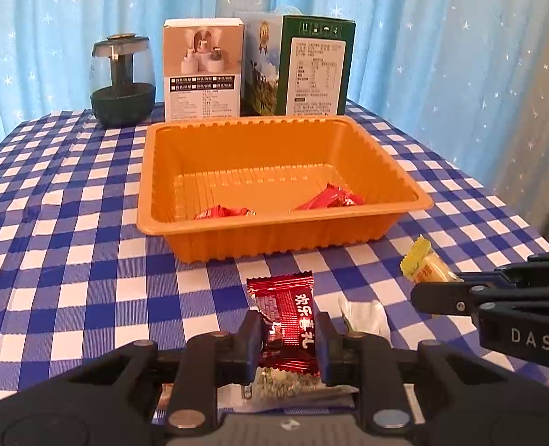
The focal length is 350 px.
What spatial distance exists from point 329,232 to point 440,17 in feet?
2.56

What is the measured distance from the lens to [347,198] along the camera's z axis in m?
0.38

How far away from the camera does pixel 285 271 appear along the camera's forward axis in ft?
1.05

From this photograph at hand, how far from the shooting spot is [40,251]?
30.8 centimetres

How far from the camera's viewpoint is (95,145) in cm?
51.9

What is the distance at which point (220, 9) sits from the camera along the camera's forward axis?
2.189 ft

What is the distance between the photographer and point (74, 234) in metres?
0.34

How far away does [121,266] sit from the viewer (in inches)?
12.08

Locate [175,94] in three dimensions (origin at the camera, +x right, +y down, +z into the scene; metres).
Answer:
(-0.171, -0.221, 0.553)

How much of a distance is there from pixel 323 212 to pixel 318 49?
330 millimetres

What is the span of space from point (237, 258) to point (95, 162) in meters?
0.30

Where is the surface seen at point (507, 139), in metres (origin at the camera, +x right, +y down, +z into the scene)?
(0.791, -0.294, 0.978)

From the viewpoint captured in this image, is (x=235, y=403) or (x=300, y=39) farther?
(x=300, y=39)

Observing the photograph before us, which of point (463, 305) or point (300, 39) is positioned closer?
point (463, 305)

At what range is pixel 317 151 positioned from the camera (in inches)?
18.64

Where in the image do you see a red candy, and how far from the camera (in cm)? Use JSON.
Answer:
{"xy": [287, 320], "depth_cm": 15.3}

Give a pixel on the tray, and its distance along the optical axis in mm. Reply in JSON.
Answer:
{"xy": [397, 212], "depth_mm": 306}

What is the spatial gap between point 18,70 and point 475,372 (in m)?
1.15

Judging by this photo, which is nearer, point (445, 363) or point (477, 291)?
point (445, 363)
